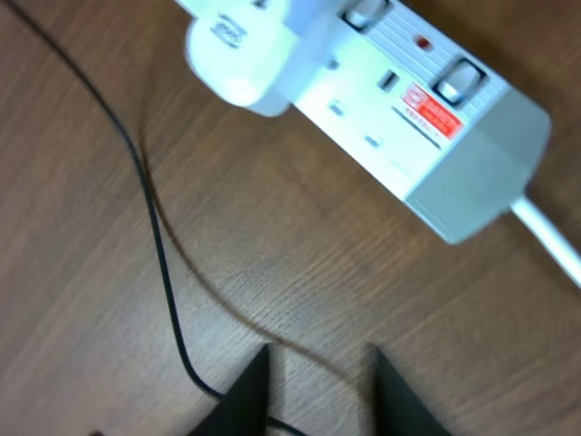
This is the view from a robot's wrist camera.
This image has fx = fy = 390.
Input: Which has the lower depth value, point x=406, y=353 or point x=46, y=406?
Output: Point x=406, y=353 sits closer.
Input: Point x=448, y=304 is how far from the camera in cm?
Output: I'd say 18.3 cm.
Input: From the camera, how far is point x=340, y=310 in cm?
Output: Close to 20.7 cm.
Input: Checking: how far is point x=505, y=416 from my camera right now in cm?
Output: Close to 17.5 cm.
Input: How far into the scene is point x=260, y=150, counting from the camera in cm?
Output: It's about 22.3 cm away.
